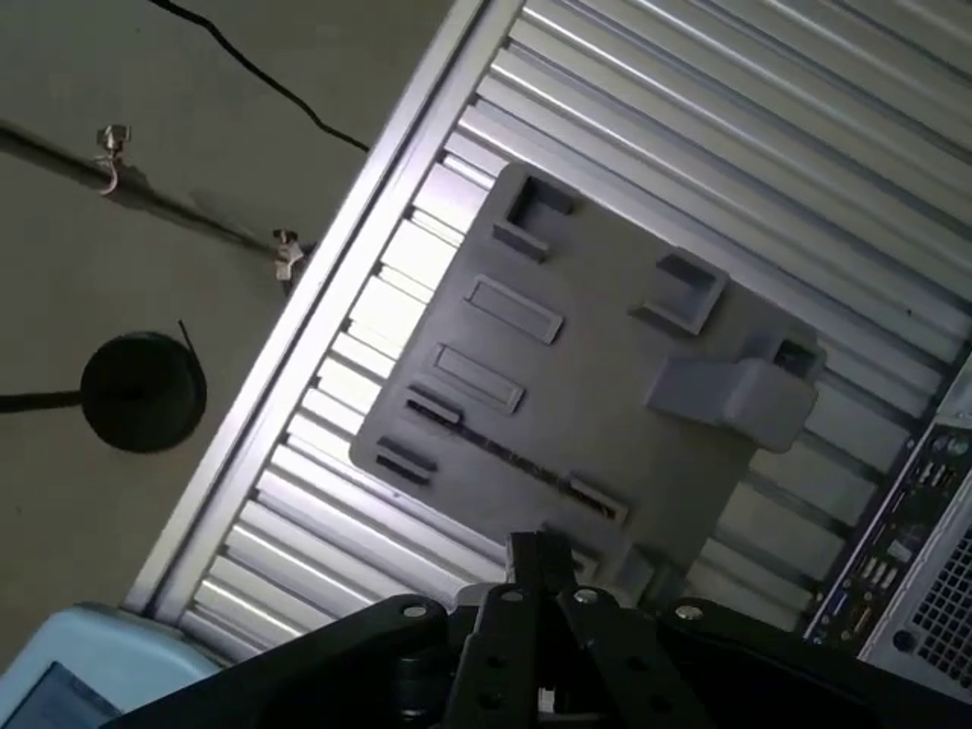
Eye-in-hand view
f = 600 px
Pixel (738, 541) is 0 mm above the table.
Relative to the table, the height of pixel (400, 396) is 20 mm.
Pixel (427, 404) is 30 mm above the table.
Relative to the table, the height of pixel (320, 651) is 270 mm.
